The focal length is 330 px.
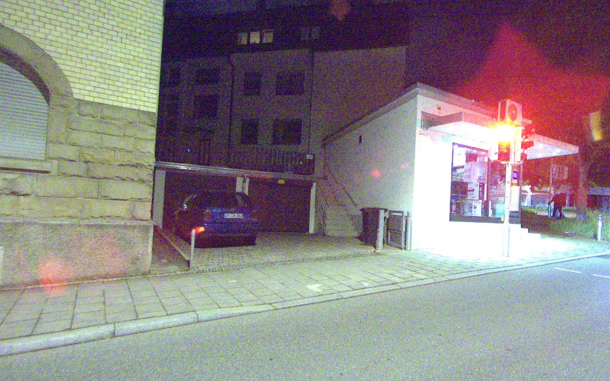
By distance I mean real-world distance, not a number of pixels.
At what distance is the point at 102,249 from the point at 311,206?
30.6 feet

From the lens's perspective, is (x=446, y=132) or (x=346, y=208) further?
(x=346, y=208)

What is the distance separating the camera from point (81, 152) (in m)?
5.10

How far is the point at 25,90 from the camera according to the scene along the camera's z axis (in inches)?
194

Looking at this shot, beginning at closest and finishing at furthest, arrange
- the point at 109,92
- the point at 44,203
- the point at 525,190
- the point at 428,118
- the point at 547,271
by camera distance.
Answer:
the point at 44,203
the point at 109,92
the point at 547,271
the point at 428,118
the point at 525,190

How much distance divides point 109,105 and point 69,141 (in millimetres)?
778

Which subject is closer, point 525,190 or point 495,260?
point 495,260

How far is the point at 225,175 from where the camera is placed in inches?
498

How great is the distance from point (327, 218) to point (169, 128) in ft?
47.2

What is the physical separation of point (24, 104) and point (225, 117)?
14.4m

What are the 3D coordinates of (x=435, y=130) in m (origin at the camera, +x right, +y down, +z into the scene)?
(3.66, -1.61, 9.42)

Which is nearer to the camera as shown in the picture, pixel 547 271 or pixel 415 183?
pixel 547 271

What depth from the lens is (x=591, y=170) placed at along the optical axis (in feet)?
121

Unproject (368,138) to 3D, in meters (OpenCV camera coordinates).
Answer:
(2.23, -1.76, 11.73)

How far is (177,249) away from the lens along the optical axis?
7.39 metres

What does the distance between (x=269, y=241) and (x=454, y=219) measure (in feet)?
18.0

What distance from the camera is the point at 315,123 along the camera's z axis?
694 inches

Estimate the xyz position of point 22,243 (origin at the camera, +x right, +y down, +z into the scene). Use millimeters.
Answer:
(-4018, 728, 4717)

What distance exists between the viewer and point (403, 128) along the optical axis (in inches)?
374

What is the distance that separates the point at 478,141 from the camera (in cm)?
1048

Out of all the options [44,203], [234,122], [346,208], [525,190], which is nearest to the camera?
[44,203]

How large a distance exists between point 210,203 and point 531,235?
36.6ft

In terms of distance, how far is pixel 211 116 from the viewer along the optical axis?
63.0 feet
